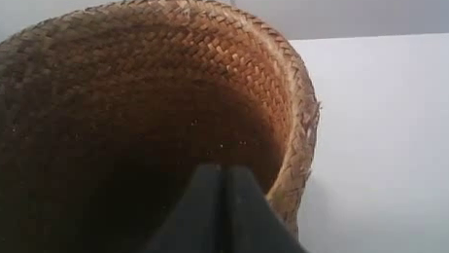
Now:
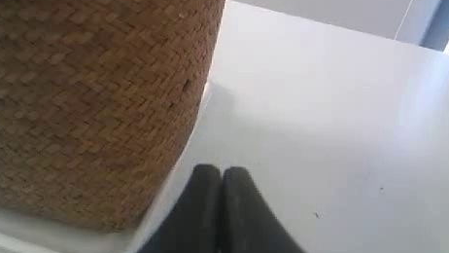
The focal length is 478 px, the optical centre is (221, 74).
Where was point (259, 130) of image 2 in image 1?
[360, 229]
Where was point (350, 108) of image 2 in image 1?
[448, 162]
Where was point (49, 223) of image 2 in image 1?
out of view
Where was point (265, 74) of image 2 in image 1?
[348, 141]
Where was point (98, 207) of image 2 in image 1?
out of view
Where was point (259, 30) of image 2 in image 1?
[327, 76]
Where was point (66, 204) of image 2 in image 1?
out of view
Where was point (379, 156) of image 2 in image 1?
out of view
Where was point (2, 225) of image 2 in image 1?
out of view
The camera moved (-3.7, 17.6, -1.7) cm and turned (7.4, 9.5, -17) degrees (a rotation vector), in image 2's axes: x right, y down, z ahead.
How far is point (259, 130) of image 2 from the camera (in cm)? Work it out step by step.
Match in image 1: (360, 229)
Lens distortion: small
With the camera's turn undone = (360, 229) rotated by (-7.4, -9.5, 17) degrees = (222, 319)
Shift in y = 319 - 130 = 189 px
Pixels from centre = 319 - 74 = 245 px
Depth = (focal length * move down - pixels from centre * move ahead) / shift = (478 * 17.6 - 245 * (-1.7)) / 189 = (8412.8 - (-416.5)) / 189 = 8829.3 / 189 = 46.7 cm
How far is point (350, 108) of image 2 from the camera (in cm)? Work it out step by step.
Match in image 1: (448, 162)
Lens distortion: small
With the camera's turn undone = (448, 162) rotated by (-7.4, -9.5, 17) degrees = (322, 271)
Shift in y = 271 - 108 = 163 px
Pixels from centre = 271 - 74 = 197 px
Depth = (focal length * move down - pixels from centre * move ahead) / shift = (478 * 17.6 - 197 * (-1.7)) / 163 = (8412.8 - (-334.9)) / 163 = 8747.7 / 163 = 53.7 cm
